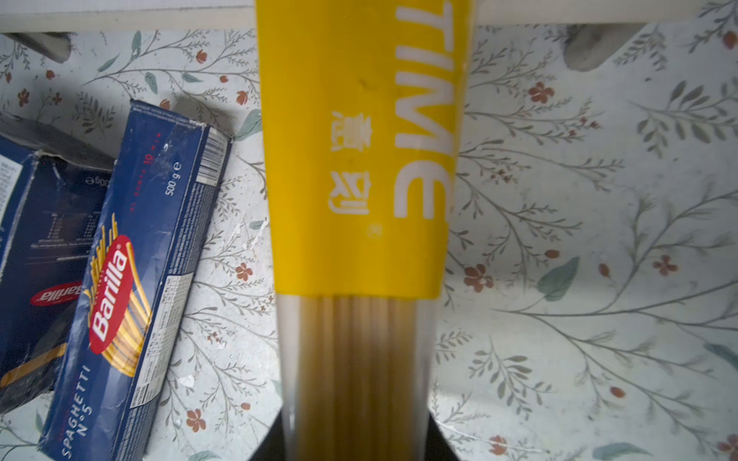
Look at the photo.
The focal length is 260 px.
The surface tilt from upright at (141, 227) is 79 degrees.
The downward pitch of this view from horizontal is 82 degrees.
